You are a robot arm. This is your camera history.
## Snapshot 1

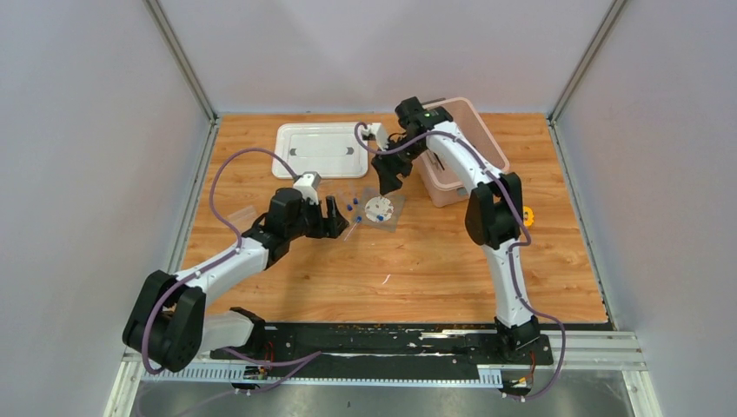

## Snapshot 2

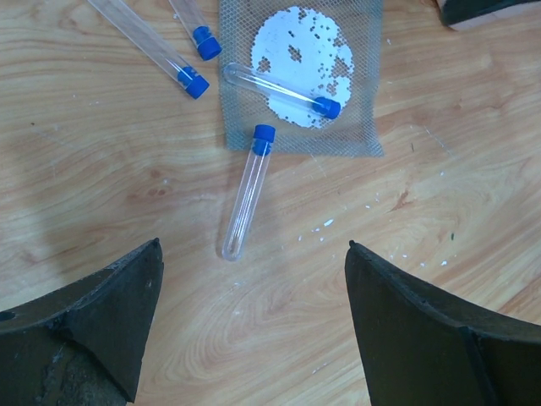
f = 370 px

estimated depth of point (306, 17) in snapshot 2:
25.9 cm
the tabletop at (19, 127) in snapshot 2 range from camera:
18.1 cm
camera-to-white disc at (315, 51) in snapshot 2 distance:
26.3 cm
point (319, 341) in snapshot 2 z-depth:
25.6 cm
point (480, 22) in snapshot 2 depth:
31.0 cm
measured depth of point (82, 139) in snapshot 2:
19.4 cm
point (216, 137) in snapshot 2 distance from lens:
23.0 cm
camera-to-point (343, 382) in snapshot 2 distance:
26.4 cm
